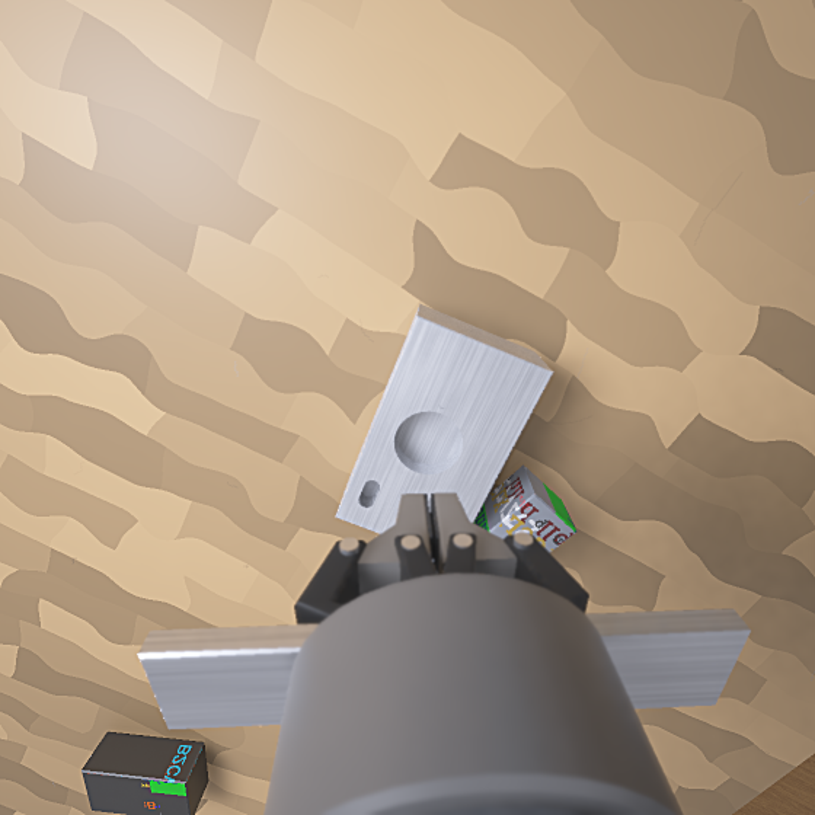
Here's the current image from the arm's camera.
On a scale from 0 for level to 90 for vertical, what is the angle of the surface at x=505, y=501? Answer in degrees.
90
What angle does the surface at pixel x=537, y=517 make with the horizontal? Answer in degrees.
0
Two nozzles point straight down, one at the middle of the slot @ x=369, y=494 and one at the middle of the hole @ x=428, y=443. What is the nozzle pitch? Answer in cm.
3.6
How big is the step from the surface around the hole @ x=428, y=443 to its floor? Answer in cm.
1.0
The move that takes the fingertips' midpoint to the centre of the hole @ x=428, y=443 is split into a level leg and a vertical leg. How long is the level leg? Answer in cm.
0.3
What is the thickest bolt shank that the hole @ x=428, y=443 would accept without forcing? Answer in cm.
2.9
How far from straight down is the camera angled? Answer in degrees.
20
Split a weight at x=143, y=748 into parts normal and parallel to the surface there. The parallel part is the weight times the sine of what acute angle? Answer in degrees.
90
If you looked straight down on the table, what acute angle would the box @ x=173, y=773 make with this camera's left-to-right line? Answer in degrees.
4
